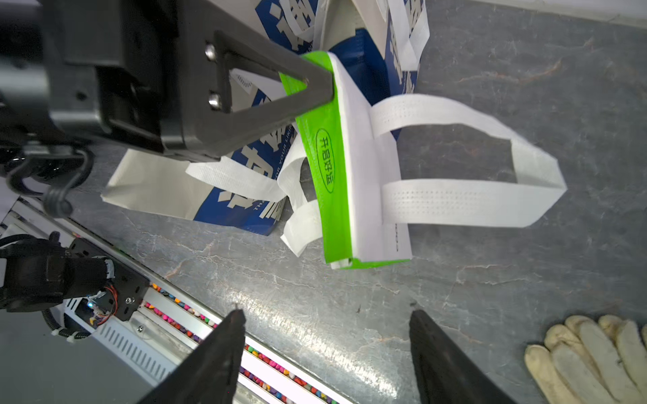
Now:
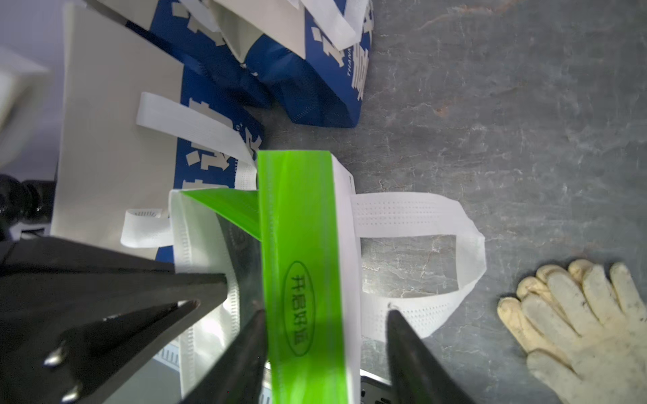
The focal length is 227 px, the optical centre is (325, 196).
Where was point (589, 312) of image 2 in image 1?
[625, 373]
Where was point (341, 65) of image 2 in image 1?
[400, 82]
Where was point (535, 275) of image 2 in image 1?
[564, 324]
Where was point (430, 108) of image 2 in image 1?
[461, 146]
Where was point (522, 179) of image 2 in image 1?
[548, 224]
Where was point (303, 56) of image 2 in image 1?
[383, 56]
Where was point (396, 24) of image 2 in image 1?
[436, 75]
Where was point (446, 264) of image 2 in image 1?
[470, 298]
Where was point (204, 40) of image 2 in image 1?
[283, 40]
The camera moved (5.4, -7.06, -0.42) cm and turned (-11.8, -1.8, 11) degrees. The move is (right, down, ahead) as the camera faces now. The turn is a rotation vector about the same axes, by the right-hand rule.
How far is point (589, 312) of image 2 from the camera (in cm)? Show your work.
Match in image 1: (625, 373)
Lens distortion: small, but non-square pixels can throw off triangulation
Estimated depth ≈ 29.0 cm
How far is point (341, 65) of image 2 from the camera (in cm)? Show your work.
Match in image 1: (400, 82)
Lens distortion: small, but non-square pixels can throw off triangulation
Estimated depth ≈ 25.8 cm
